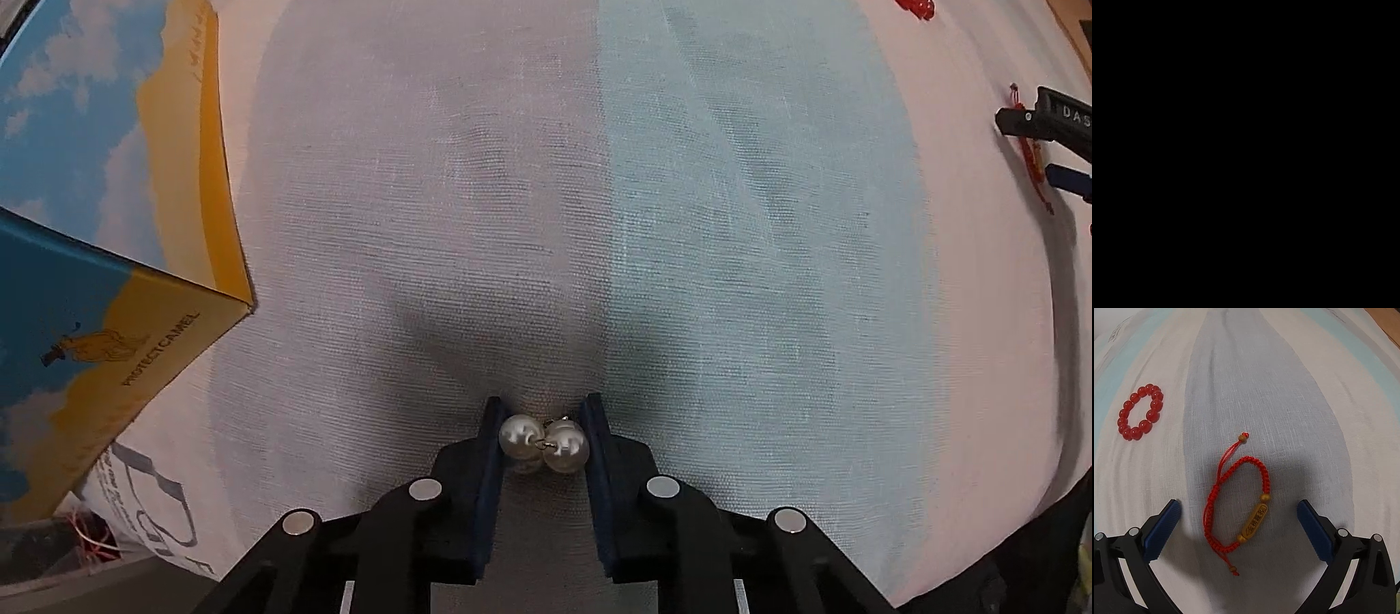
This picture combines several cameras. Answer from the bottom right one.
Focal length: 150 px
Based on this photo, what's the distance between the spot at pixel (1231, 567) and the gold tube bead near (1254, 521)?
A: 0.044 m
B: 0.020 m
A
I need to know if the spot at pixel (1294, 342) is closer than 0.098 m to the camera.
A: No
B: Yes
A
From where the camera is, is the spot at pixel (1272, 389) the more distant one compared to the gold tube bead near (1254, 521)?
A: No
B: Yes
B
What is the depth value of the spot at pixel (1248, 448)?
A: 0.061 m
B: 0.018 m
C: 0.033 m
D: 0.113 m
D
Say the depth of the spot at pixel (1267, 473).
A: 0.404 m
B: 0.106 m
C: 0.054 m
D: 0.207 m
B
What is the distance between the camera and the spot at pixel (1182, 453)?
A: 0.175 m
B: 0.113 m
B
Give the 3D distance separating the spot at pixel (1272, 389) and the spot at pixel (1294, 342).
A: 0.274 m
B: 0.125 m
B
What is the depth value of the spot at pixel (1231, 567)?
A: 0.090 m
B: 0.045 m
A
